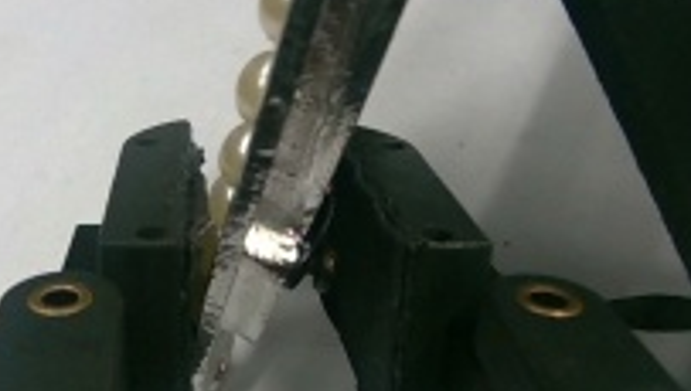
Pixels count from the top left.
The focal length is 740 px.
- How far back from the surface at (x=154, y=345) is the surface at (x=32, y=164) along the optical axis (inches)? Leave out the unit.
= 5.1
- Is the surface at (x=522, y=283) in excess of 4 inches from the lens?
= no
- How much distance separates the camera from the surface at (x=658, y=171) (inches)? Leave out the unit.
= 4.9
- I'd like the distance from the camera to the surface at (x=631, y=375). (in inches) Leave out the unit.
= 2.7
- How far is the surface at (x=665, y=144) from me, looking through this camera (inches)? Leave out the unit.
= 4.9
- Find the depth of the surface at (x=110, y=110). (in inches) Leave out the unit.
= 8.9
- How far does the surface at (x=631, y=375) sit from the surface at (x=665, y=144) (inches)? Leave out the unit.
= 2.5
